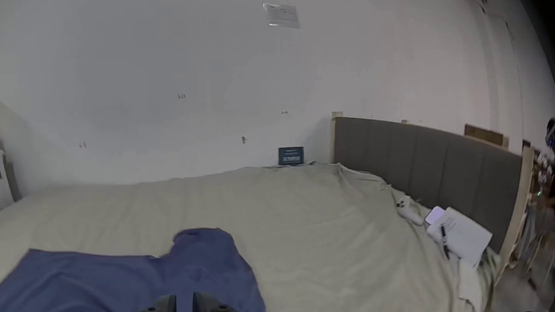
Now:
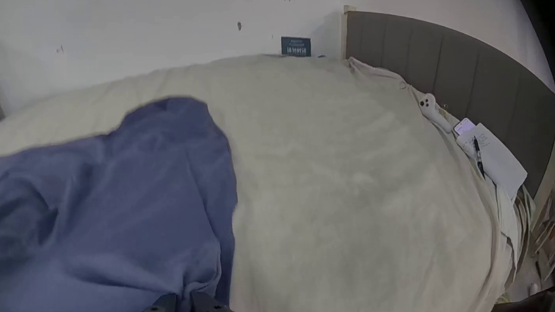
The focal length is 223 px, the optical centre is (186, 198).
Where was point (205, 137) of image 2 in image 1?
[237, 270]
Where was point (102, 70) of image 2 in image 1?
[120, 171]
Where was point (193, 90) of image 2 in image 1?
[215, 213]
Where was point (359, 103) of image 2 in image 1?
[346, 219]
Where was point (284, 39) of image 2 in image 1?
[280, 150]
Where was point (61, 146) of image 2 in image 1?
[112, 261]
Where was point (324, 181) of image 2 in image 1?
[320, 298]
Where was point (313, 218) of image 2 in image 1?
out of view
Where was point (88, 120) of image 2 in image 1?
[125, 234]
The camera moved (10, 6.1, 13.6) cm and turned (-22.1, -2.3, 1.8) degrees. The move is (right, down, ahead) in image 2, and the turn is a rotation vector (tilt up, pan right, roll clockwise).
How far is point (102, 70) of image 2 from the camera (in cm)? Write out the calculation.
In image 1: (120, 171)
Lens distortion: too large to triangulate
Depth ≈ 105.5 cm
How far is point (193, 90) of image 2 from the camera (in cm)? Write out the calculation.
In image 1: (215, 213)
Lens distortion: too large to triangulate
Depth ≈ 57.3 cm
